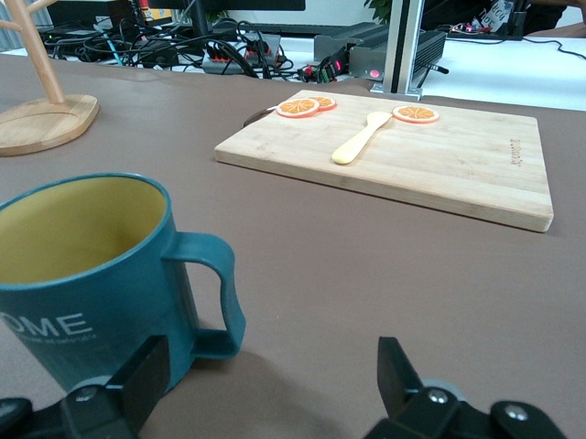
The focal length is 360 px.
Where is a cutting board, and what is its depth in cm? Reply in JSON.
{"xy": [472, 164], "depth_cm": 35.3}
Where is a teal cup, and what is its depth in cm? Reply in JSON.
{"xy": [94, 255], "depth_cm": 20.3}
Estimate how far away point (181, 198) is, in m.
0.34
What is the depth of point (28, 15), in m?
0.50
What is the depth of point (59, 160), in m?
0.42
